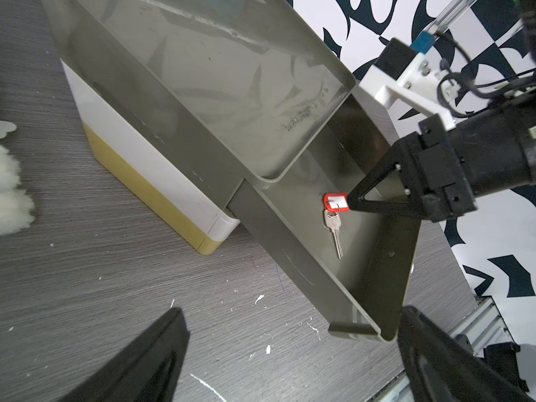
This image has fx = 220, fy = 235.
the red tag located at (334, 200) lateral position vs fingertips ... Right: 5.3 centimetres.
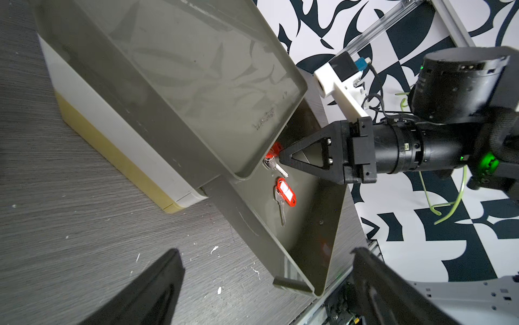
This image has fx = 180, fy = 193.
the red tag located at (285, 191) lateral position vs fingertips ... Right: 3.1 centimetres.
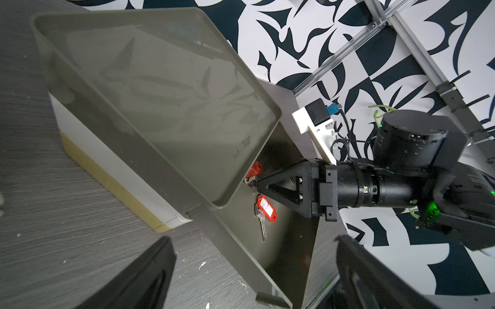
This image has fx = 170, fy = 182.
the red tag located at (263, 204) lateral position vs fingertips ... Right: 1.8 centimetres.
